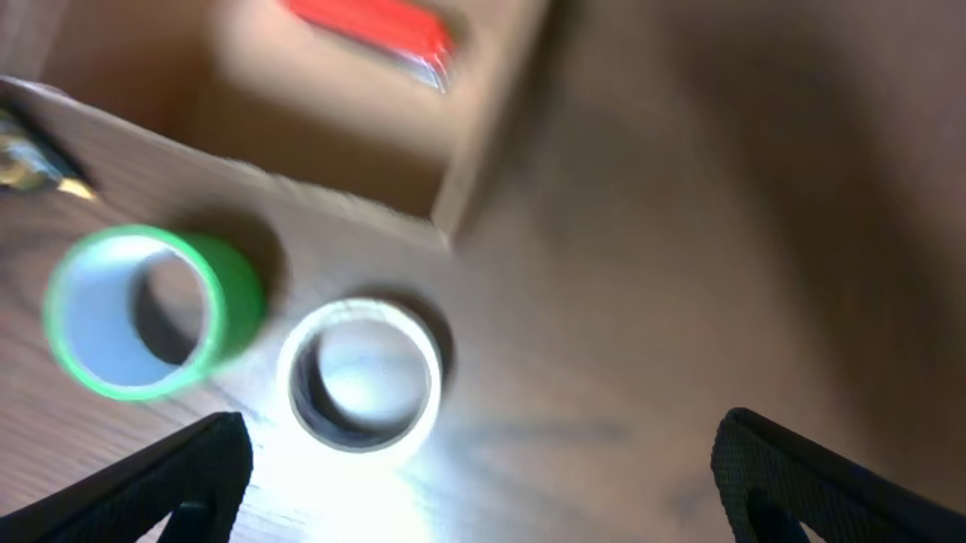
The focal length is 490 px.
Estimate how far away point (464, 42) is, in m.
0.292
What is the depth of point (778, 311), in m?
0.292
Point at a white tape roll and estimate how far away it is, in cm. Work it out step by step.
Pixel: (347, 444)
Opposite edges: (278, 371), (441, 385)
Apparent size = √((441 - 278)² + (385 - 371)²) = 164 px
Actual size ≈ 9.8 cm
Distance = focal length · actual size / apparent size = 490 · 9.8 / 164 = 29.3 cm
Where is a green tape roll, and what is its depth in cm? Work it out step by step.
Pixel: (101, 353)
Opposite edges: (119, 227), (183, 386)
Apparent size = √((183 - 119)² + (386 - 227)²) = 171 px
Actual size ≈ 8.7 cm
Distance = focal length · actual size / apparent size = 490 · 8.7 / 171 = 24.9 cm
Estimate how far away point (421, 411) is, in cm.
29.0
